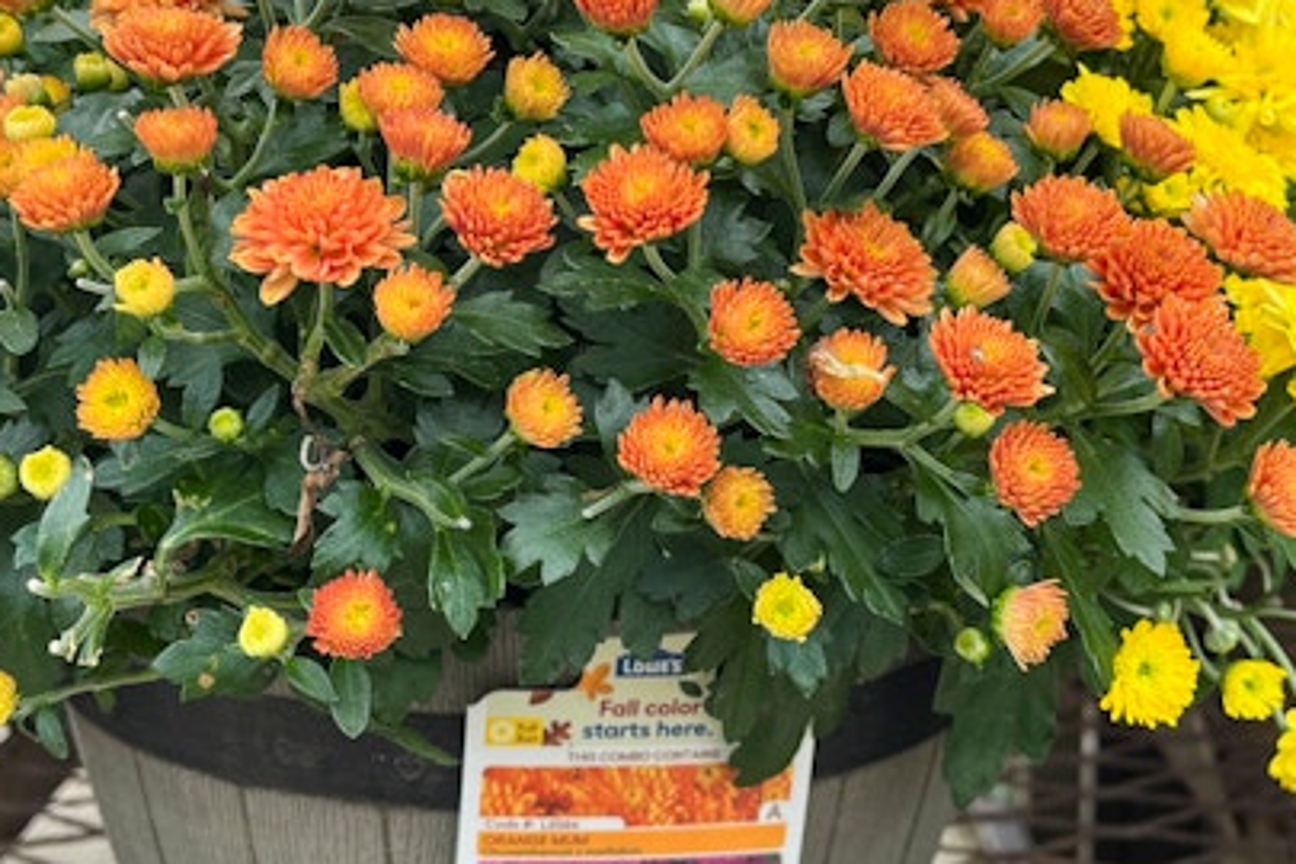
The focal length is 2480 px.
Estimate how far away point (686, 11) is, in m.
0.796
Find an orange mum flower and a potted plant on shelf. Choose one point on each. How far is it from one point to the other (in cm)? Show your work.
Orange mum flower: at (318, 232), depth ≈ 71.3 cm
Potted plant on shelf: at (545, 344), depth ≈ 75.4 cm
Offset across the image ≈ 7.1 cm
Depth offset = 75.4 - 71.3 = 4.1 cm
Straight-line distance = √(offset across the image² + depth offset²) = √(7.1² + 4.1²) = 8.2 cm
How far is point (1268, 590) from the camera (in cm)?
85.1
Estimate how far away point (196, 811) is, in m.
0.851
